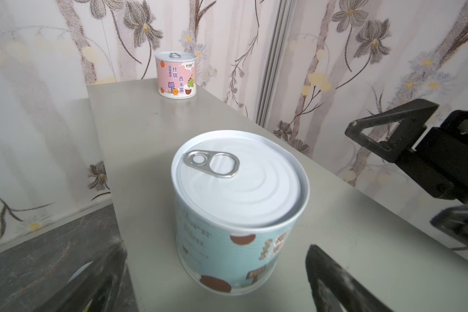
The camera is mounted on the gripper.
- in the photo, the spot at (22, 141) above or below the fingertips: above
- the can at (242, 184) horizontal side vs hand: right
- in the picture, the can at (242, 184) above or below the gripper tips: above
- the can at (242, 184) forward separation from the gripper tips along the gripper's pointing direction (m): 0.018
